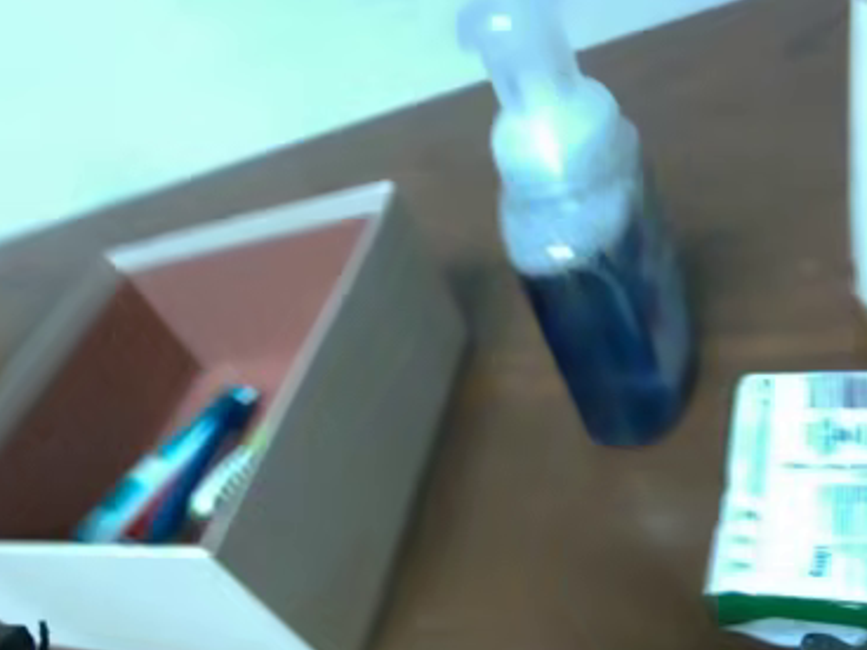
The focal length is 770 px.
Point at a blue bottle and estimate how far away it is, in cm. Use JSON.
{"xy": [583, 220], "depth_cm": 23.7}
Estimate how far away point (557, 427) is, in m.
0.320
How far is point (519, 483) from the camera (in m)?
0.309
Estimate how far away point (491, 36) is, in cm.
21.4
